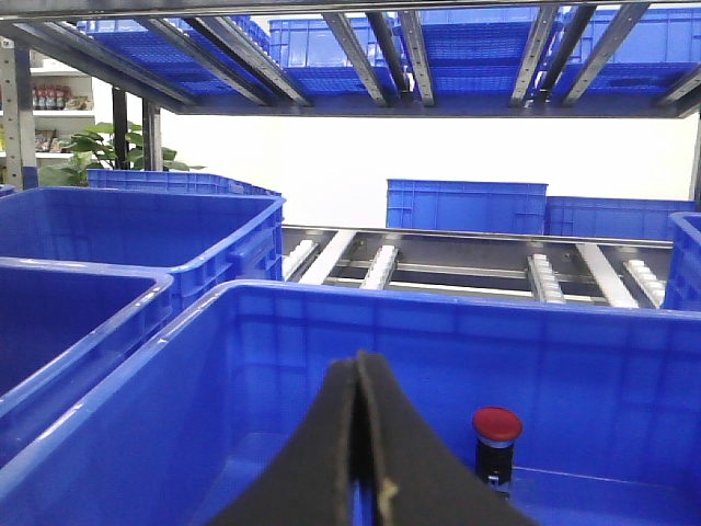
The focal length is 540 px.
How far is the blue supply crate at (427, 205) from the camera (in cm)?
150.6
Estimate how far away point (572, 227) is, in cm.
181.5
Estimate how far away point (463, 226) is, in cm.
153.6
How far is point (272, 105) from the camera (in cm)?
217.3
